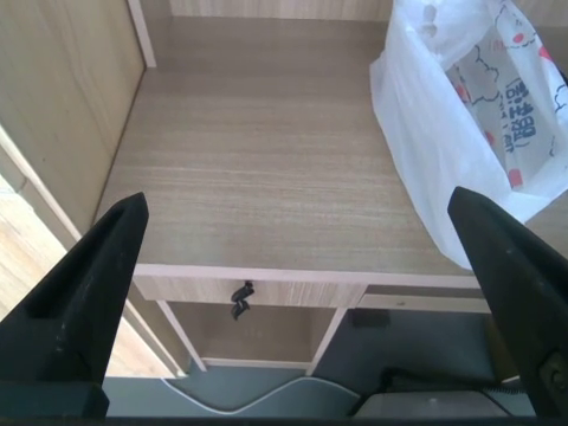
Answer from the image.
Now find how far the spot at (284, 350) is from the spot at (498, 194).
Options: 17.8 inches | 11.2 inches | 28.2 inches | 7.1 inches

28.2 inches

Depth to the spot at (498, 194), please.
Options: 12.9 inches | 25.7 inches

12.9 inches

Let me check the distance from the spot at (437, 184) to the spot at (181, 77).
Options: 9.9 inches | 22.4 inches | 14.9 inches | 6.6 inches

14.9 inches

